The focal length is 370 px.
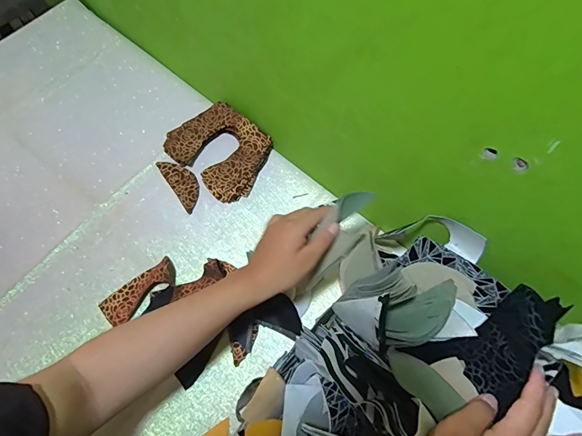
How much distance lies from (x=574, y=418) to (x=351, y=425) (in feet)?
0.655

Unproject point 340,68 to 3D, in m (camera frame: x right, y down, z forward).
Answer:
(0.052, -0.163, 0.391)

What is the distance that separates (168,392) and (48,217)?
33.0cm

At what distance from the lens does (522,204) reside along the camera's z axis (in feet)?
1.224

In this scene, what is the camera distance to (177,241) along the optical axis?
562mm

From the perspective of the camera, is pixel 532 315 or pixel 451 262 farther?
pixel 451 262

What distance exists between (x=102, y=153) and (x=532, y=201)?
0.609 metres

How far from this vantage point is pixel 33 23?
2.174 ft

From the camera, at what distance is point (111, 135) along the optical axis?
24.52 inches

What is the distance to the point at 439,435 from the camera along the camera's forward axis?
333mm

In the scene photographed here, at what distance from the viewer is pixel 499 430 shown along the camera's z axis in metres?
0.331

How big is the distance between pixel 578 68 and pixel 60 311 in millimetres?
633

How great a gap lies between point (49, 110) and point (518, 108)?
0.708 meters

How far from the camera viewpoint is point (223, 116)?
61.7cm

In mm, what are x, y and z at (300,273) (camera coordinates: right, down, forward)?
(8, 59, 411)

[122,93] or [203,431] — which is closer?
[203,431]

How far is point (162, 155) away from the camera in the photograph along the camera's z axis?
0.604 metres

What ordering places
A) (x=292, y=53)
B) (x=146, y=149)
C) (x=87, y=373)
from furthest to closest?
(x=146, y=149)
(x=292, y=53)
(x=87, y=373)

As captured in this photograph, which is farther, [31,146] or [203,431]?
[31,146]

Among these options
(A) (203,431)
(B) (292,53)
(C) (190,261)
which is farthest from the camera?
(C) (190,261)

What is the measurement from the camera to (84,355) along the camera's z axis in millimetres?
348

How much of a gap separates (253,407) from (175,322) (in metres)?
0.112

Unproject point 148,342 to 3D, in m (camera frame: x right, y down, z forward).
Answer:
(-0.145, 0.124, 0.367)
